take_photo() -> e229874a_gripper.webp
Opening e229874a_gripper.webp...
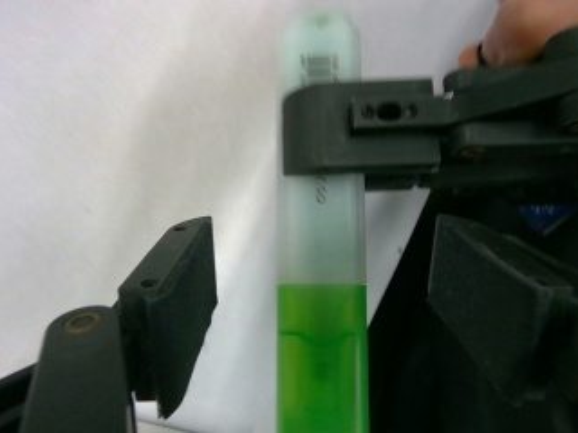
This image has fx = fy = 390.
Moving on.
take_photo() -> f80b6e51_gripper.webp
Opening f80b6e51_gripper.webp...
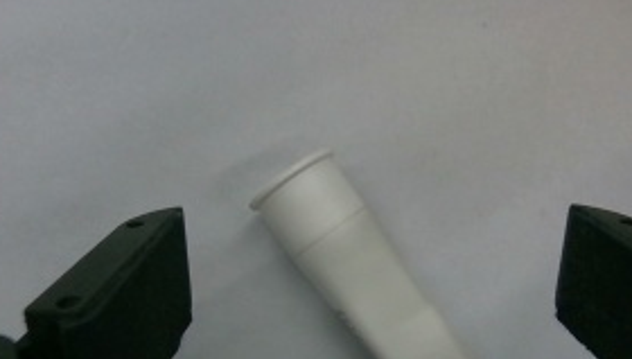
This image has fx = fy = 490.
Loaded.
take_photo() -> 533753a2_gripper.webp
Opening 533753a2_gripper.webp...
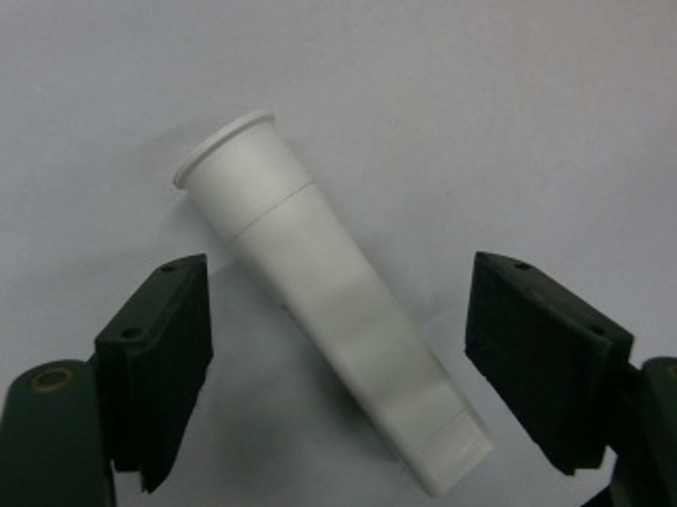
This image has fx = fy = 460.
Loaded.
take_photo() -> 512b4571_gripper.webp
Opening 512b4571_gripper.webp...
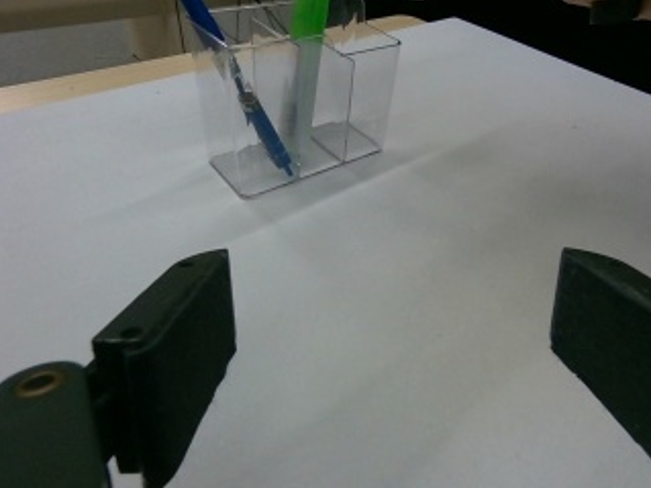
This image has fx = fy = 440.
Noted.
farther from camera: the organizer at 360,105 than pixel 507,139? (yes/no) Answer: No.
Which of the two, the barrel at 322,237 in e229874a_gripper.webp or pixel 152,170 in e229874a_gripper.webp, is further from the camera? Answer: It would be pixel 152,170 in e229874a_gripper.webp.
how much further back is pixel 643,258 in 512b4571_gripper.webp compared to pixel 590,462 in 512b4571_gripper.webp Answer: 0.098 m behind.
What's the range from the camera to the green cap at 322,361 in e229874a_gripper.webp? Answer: Roughly 0.089 m from the viewpoint.
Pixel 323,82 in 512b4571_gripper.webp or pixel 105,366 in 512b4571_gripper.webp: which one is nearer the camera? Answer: It's pixel 105,366 in 512b4571_gripper.webp.
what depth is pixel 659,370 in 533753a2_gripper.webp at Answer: I'd estimate 0.065 m.
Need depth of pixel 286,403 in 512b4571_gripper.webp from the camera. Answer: 0.202 m.
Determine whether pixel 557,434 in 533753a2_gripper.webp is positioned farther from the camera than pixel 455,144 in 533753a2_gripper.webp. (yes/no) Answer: No.
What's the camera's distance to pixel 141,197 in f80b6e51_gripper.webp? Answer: 0.142 m.
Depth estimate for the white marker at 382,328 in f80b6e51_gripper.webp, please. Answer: Roughly 0.119 m.
